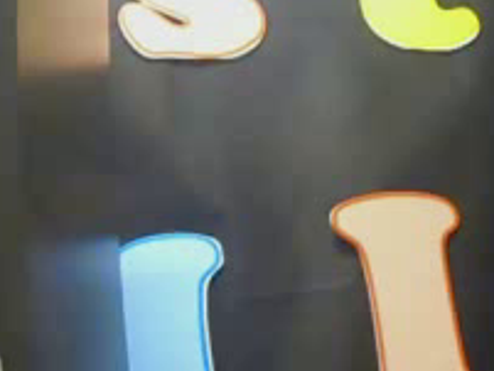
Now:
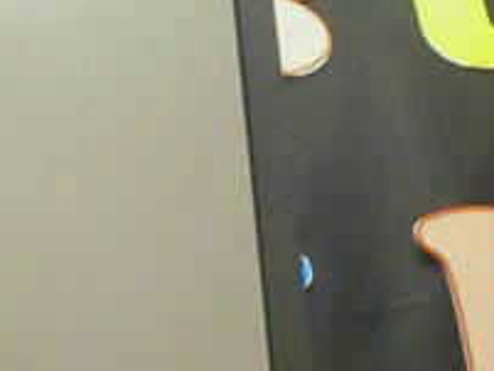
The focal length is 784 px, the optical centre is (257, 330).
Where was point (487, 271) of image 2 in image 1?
[408, 259]
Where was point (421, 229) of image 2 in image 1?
[339, 215]
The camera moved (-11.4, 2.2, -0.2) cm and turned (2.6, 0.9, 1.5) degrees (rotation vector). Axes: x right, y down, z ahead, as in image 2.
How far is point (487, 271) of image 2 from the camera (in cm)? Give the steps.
In image 1: (408, 259)
Lens distortion: too large to triangulate
Estimated depth ~ 90.6 cm
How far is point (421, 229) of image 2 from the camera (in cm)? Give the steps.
In image 1: (339, 215)
Lens distortion: too large to triangulate
Estimated depth ~ 90.3 cm
